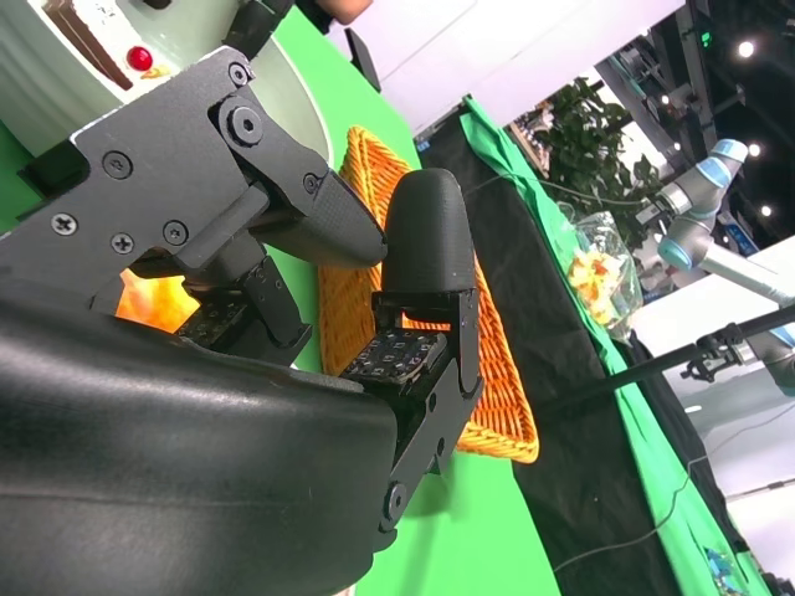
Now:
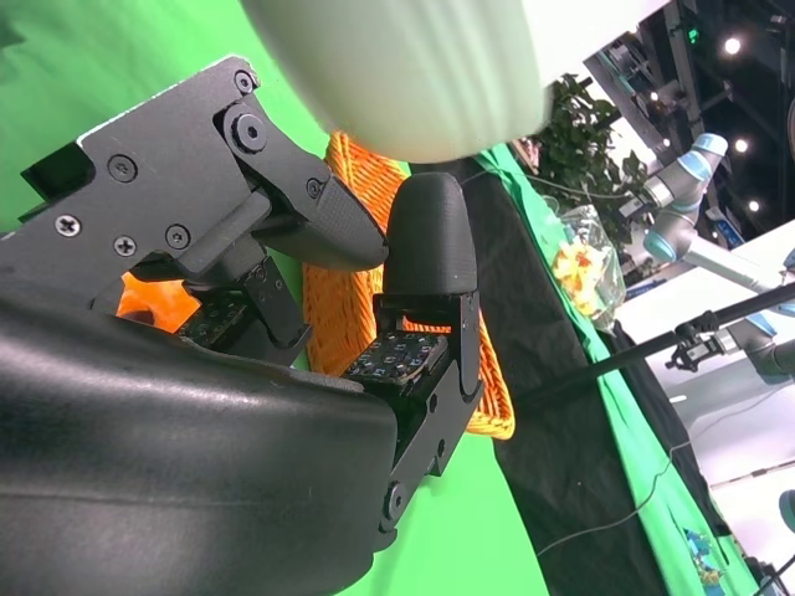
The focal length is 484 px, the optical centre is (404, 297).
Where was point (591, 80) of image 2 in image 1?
[602, 83]
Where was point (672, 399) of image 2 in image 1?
[687, 409]
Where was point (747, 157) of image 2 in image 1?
[760, 161]
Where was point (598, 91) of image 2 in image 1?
[608, 94]
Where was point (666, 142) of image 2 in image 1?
[676, 146]
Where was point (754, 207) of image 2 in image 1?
[766, 212]
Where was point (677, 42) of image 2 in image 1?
[689, 46]
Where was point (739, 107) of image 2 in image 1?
[752, 111]
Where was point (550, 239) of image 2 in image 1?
[565, 246]
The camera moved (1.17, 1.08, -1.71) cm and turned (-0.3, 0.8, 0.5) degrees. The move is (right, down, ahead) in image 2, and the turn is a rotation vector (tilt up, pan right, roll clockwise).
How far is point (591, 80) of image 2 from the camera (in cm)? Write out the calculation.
In image 1: (602, 83)
Lens distortion: small
With the camera's turn undone = (602, 83) rotated by (0.3, -0.8, -0.5) degrees = (593, 79)
Shift in x = 593 - 591 = 2 px, too small to triangulate
Depth ≈ 504.0 cm
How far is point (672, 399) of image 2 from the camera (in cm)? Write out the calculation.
In image 1: (687, 409)
Lens distortion: small
With the camera's turn undone = (687, 409) rotated by (0.3, -0.8, -0.5) degrees = (679, 403)
Shift in x = 679 - 672 = 7 px, too small to triangulate
Depth ≈ 150.1 cm
